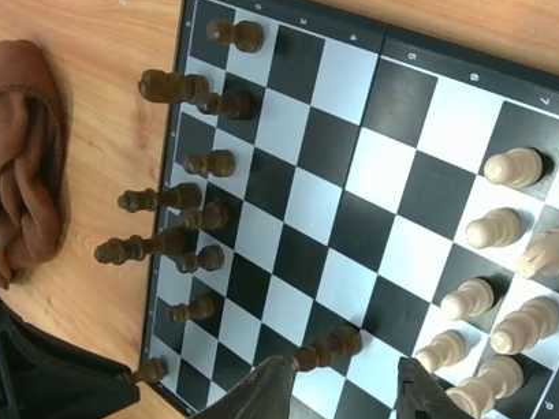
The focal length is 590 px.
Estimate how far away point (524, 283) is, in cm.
24.6
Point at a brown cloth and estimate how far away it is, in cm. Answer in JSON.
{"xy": [2, 174], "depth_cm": 46.8}
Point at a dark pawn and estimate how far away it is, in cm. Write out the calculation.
Location: (183, 197)
Endpoints: (117, 201), (199, 194)
Apparent size = √((199 − 117)² + (201 − 194)²) = 82 px
True size ≈ 4.8 cm
Distance = focal length × true size ÷ apparent size = 590 × 4.8 ÷ 82 = 34.5 cm
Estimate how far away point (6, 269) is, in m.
0.502
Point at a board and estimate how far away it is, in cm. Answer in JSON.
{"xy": [388, 108], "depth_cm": 26.7}
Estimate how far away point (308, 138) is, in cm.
29.7
